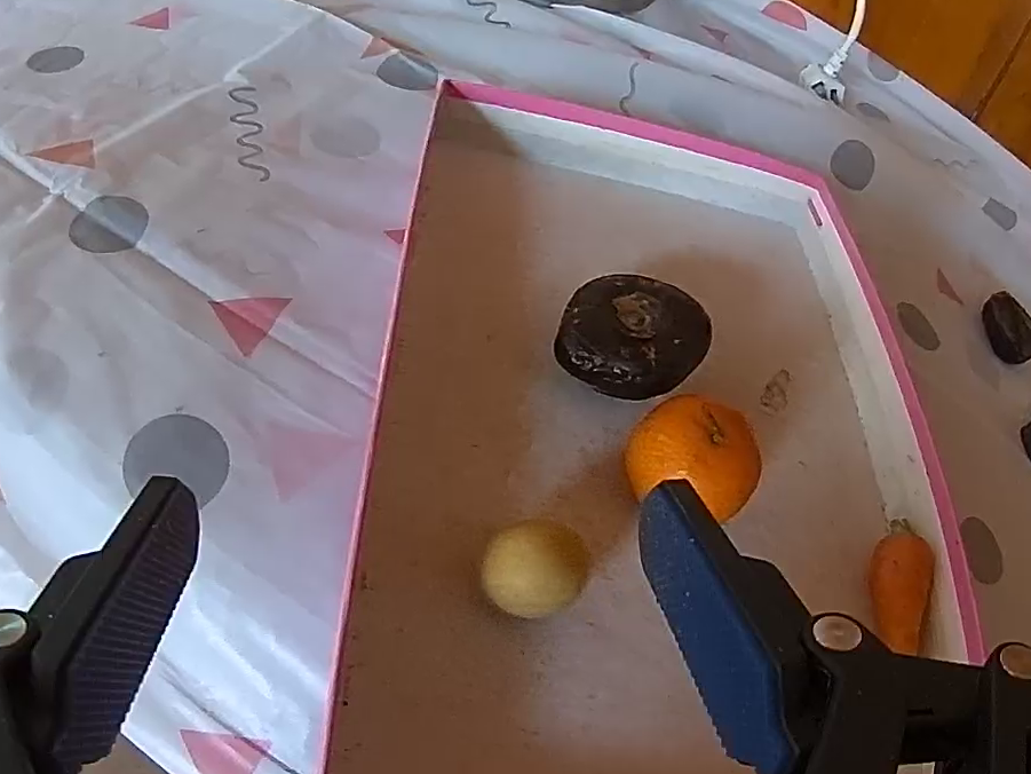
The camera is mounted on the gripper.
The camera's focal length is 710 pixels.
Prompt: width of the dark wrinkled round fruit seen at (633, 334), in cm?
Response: Approximately 4.7 centimetres.

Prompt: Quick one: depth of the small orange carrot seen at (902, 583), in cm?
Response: Approximately 16.5 centimetres.

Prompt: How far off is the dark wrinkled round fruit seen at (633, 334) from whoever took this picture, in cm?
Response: Approximately 20.5 centimetres.

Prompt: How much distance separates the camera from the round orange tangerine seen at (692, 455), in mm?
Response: Approximately 171 millimetres.

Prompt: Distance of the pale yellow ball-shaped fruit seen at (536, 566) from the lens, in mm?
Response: Approximately 153 millimetres.

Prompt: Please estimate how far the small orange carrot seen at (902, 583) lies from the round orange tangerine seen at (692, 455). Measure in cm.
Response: Approximately 9.1 centimetres.

